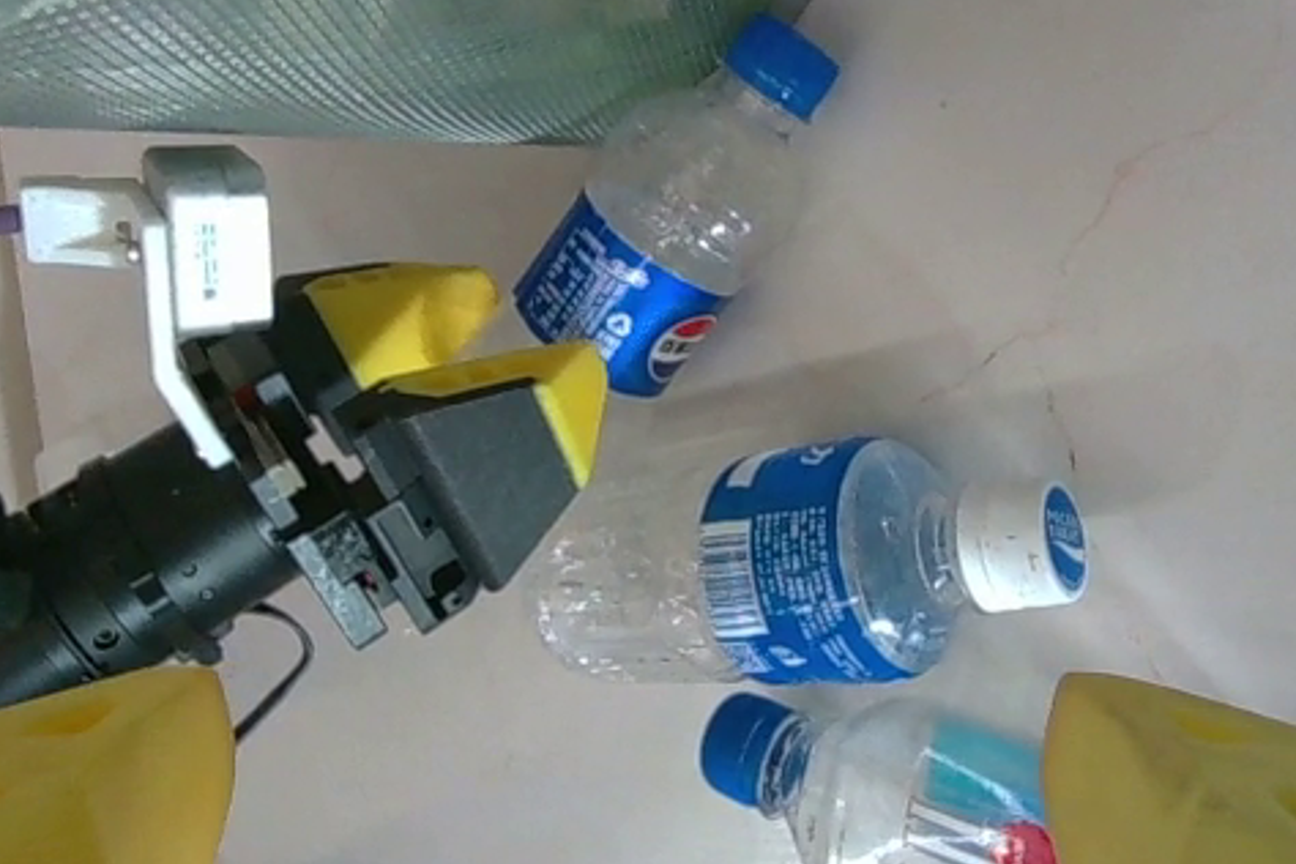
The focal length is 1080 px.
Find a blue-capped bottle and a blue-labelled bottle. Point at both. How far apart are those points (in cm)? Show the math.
Blue-capped bottle: at (687, 203), depth ≈ 31.7 cm
Blue-labelled bottle: at (832, 559), depth ≈ 26.0 cm
Offset in the image plane ≈ 9.8 cm
Depth offset = 31.7 - 26.0 = 5.7 cm
Total distance = √(offset in the image plane² + depth offset²) = √(9.8² + 5.7²) = 11.3 cm
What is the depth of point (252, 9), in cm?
20.6
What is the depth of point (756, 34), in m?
0.30
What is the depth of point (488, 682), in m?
0.43
